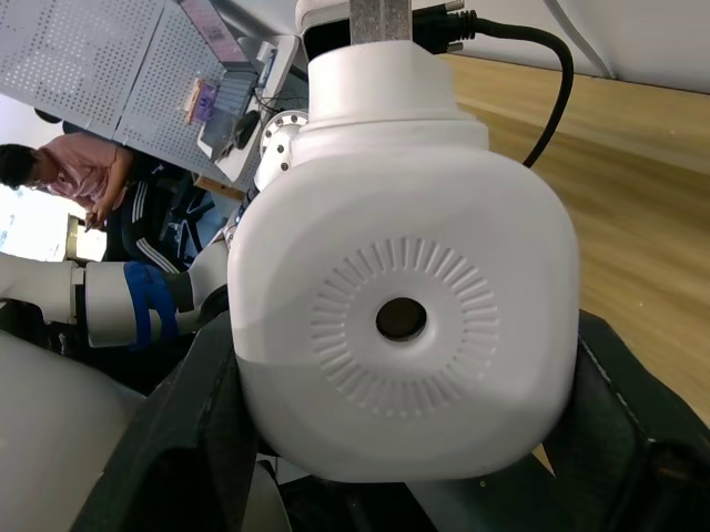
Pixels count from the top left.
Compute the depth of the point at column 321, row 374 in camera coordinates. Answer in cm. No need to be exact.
approx. 7cm
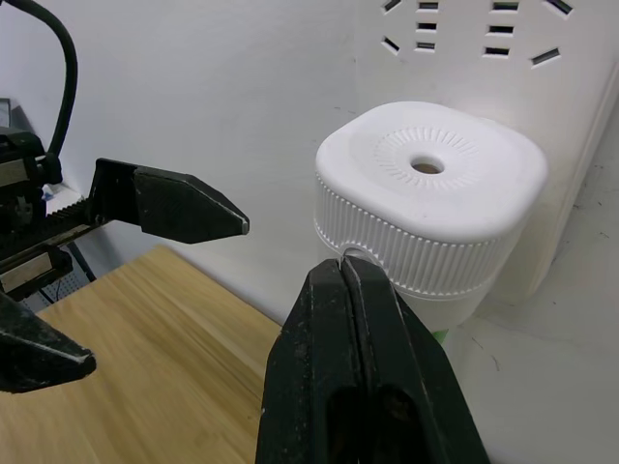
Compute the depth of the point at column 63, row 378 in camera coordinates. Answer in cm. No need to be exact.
approx. 9cm
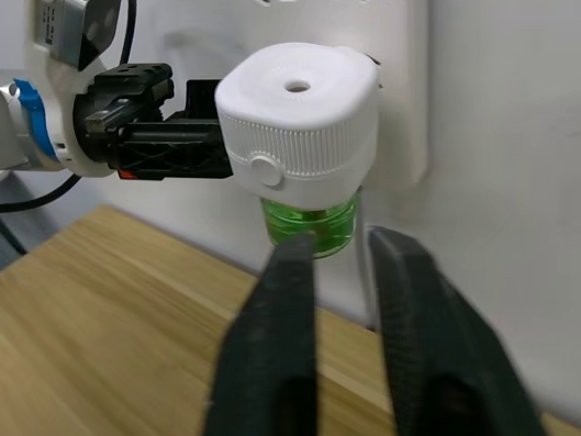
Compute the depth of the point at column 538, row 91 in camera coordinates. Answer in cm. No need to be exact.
approx. 18cm
